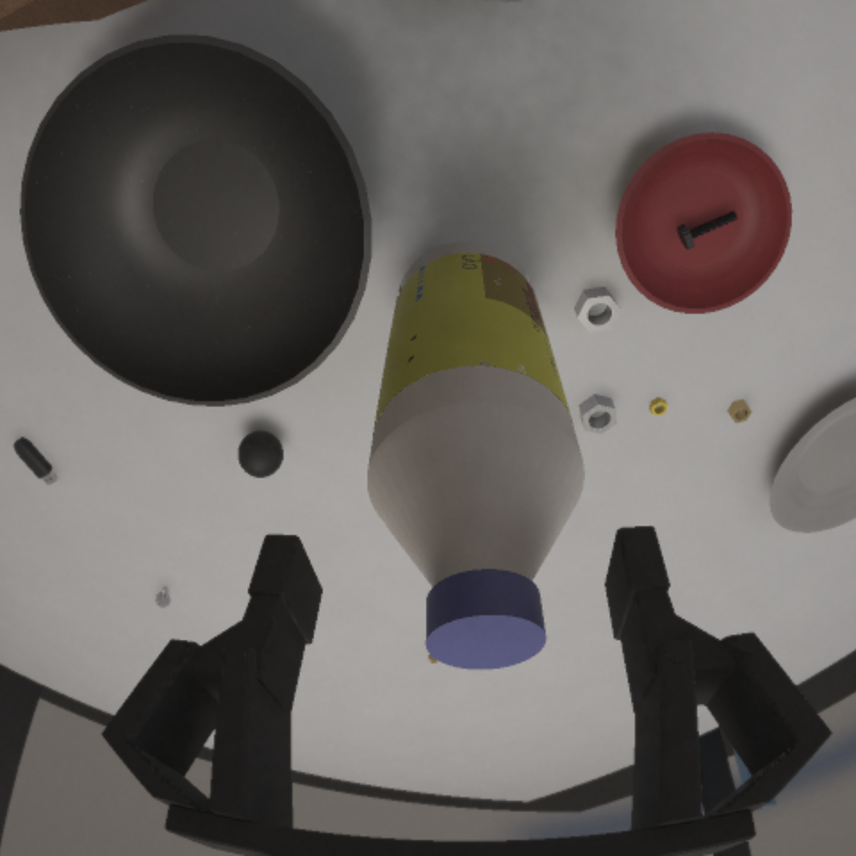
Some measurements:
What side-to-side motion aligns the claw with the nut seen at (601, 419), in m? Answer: 0.07m right
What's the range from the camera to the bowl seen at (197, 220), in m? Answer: roughly 0.22m
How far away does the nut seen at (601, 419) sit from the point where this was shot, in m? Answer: roughly 0.31m
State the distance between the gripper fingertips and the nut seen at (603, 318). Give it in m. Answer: roughly 0.17m
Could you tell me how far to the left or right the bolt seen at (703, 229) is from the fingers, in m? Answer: 0.11m right
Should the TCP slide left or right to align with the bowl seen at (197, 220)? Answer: left
